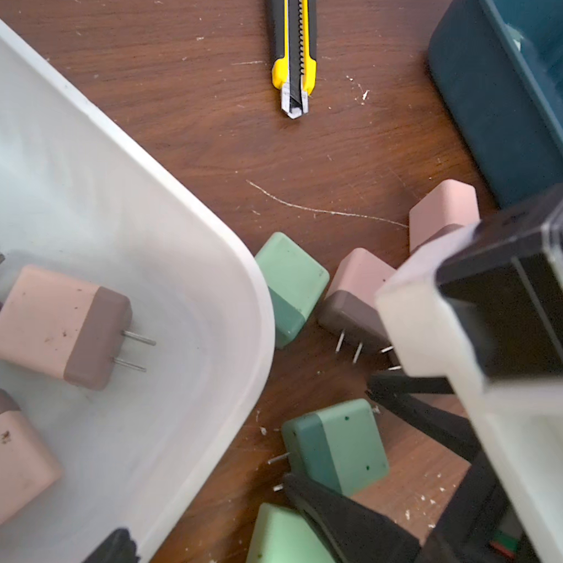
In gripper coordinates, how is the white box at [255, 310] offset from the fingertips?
The fingertips need to go 0.008 meters to the left, 0.024 meters up and 0.077 meters forward.

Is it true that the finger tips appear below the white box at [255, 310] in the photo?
Yes.

